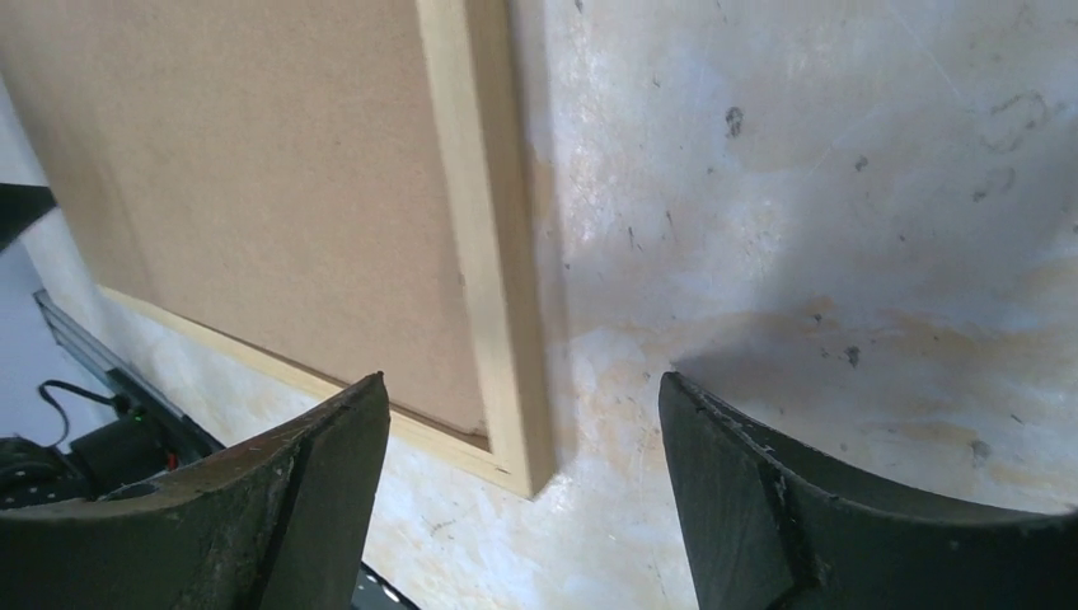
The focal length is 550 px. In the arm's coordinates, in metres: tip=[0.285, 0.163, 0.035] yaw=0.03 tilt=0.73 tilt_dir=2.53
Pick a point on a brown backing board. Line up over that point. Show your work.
Brown backing board: at (230, 117)
Where the gripper would land: (572, 348)
Error right in the picture: about -0.157 m
Error up in the picture: about 0.057 m
Picture right, in the arm's axes = (cos(yaw), sin(yaw)) = (cos(0.03), sin(0.03)) = (1.000, 0.030)
Picture up, in the arm's axes = (-sin(yaw), cos(yaw)) = (-0.030, 1.000)
Move = error right * picture right + error up * picture up = -0.157 * (1.000, 0.030) + 0.057 * (-0.030, 1.000) = (-0.159, 0.052) m
Goal = tip + move = (0.285, 0.163) + (-0.159, 0.052) = (0.126, 0.215) m
Distance to move = sqrt((-0.159)^2 + 0.052^2) = 0.167 m
Lined up before moving (within 0.02 m)? 0.167 >= 0.02, so no
